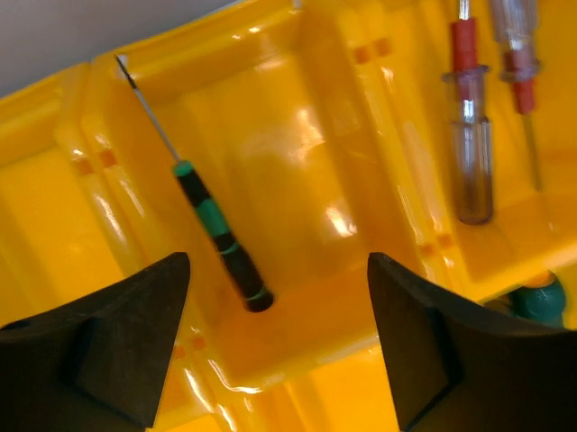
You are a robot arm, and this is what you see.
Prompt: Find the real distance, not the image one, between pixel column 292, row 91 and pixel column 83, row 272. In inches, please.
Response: Approx. 6.8 inches.

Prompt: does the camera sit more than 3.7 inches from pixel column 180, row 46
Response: Yes.

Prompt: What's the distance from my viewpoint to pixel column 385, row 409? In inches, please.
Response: Approx. 10.3 inches.

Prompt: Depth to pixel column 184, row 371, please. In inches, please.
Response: Approx. 6.2 inches.

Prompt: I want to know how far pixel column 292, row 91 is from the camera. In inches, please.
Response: Approx. 8.3 inches.

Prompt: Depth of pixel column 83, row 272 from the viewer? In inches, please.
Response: Approx. 8.7 inches.

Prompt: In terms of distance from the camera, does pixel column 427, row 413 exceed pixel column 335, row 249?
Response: No.

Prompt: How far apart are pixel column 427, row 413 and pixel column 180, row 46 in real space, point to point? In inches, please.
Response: Approx. 7.1 inches.

